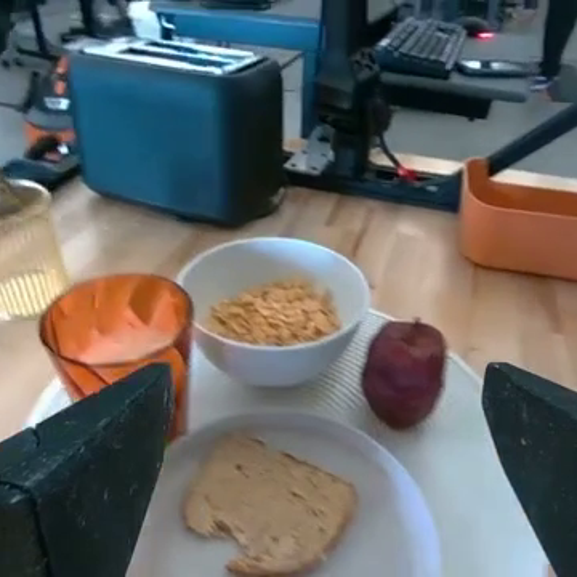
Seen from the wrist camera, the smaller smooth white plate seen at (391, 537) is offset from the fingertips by 5 cm to the right.
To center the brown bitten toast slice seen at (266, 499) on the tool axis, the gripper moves 2 cm to the left and 18 cm down.
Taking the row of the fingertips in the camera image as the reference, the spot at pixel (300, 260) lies above it.
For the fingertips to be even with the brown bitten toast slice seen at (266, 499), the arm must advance 16 cm.
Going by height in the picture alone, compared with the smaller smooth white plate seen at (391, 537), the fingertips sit higher.
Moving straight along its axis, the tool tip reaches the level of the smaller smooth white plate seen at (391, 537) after 15 cm.
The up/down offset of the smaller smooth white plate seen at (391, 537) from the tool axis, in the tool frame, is 19 cm down.
